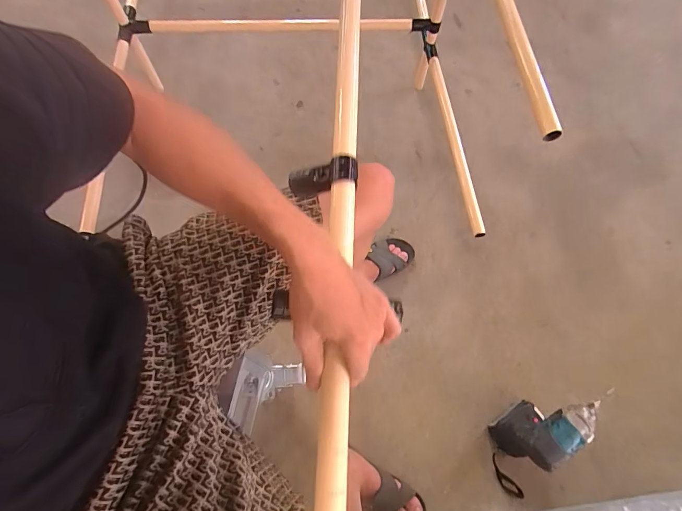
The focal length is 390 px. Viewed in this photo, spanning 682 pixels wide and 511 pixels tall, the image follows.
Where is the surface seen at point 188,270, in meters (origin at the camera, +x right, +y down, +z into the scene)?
(-0.187, 0.019, 0.476)

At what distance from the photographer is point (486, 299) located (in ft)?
3.352

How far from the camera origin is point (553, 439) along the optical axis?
65.0 centimetres

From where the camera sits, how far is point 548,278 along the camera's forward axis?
1.044 metres

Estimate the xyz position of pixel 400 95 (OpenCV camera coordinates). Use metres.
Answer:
(0.193, -0.520, 1.259)

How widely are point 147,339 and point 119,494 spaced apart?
5.90 inches

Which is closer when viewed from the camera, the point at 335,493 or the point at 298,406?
the point at 335,493

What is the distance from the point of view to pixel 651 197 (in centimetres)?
115.0

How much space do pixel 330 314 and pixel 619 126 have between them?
1.482 m

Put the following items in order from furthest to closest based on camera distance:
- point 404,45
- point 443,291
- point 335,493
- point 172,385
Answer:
point 404,45 > point 443,291 > point 172,385 > point 335,493

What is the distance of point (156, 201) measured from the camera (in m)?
1.088

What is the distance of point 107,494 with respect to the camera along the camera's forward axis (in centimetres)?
37.4

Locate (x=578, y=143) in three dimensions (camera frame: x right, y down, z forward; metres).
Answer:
(0.824, -0.389, 1.348)

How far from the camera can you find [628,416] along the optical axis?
84.5cm

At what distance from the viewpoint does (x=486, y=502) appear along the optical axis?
0.827 meters

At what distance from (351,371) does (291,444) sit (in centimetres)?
65.0

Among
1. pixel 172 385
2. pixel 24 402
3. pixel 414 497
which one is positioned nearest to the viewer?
pixel 24 402

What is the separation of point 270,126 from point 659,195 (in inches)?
46.09

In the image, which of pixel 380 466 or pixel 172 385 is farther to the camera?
pixel 380 466

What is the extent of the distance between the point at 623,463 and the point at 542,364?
0.238m

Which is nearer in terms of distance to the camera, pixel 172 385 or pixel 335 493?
pixel 335 493

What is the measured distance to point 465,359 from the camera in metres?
0.932

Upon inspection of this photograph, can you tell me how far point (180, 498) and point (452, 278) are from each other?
806 millimetres
